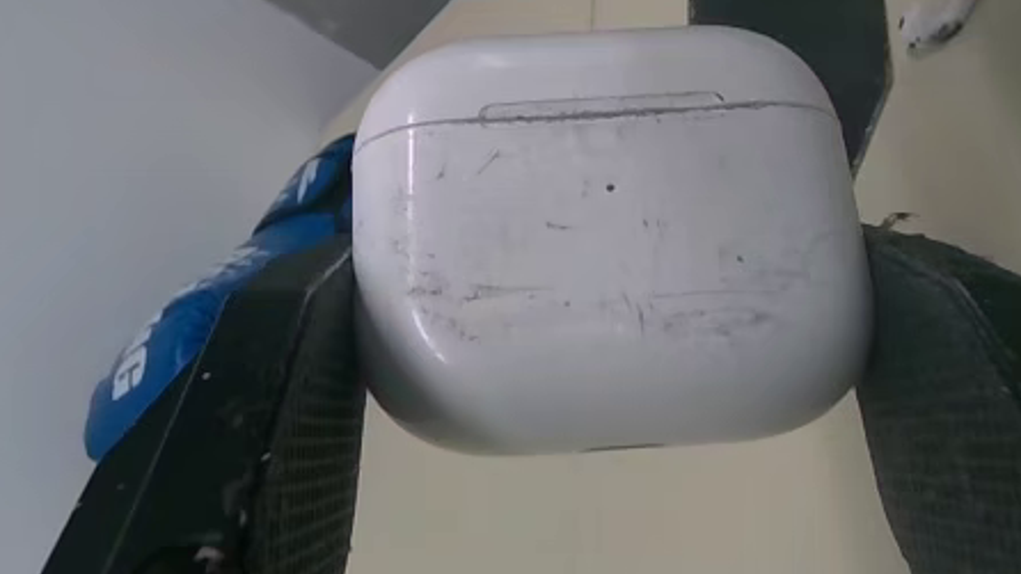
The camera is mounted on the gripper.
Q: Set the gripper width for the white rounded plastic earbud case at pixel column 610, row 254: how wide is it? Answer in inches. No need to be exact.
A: It measures about 2 inches.
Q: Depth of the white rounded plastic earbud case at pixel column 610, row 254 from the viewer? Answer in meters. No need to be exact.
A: That's 0.09 meters.
